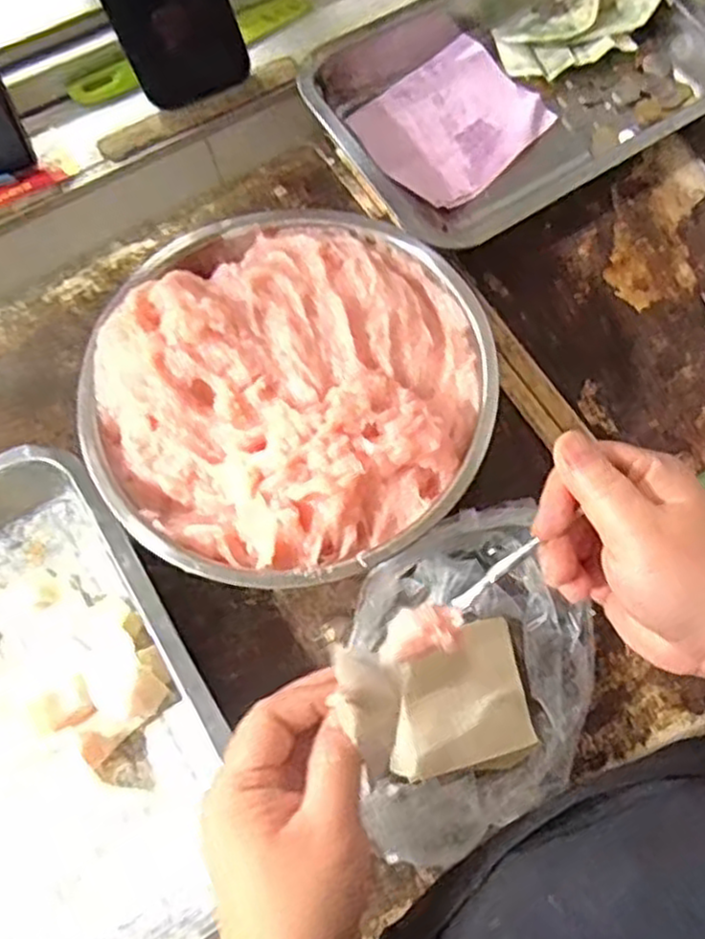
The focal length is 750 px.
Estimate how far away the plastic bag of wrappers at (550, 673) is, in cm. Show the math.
Edges: (459, 512), (457, 863)
Real size ≈ 20.9 cm
Size in pixels = √((459 - 457)² + (863 - 512)²) = 351 px
Distance = focal length × real size / size in pixels = 750 × 20.9 / 351 = 44.7 cm
